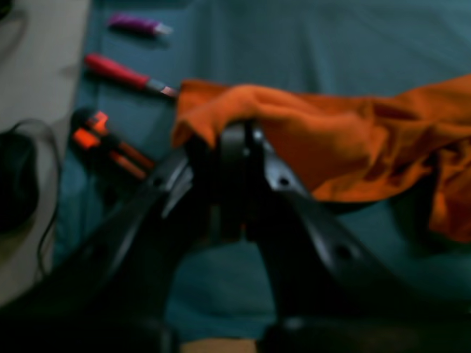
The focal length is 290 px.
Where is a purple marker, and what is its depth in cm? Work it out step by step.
Location: (125, 22)
Edge pixels: (109, 18), (172, 31)
Span in pixels = sqrt((172 - 109)**2 + (31 - 18)**2) = 64 px
Real span ~ 8.4 cm
Distance = focal length * real span / span in pixels = 290 * 8.4 / 64 = 38.1 cm
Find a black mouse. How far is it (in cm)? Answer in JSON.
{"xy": [0, 173], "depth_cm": 27.9}
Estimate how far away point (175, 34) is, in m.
0.40
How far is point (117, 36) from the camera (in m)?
0.39
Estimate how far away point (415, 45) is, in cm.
41.0
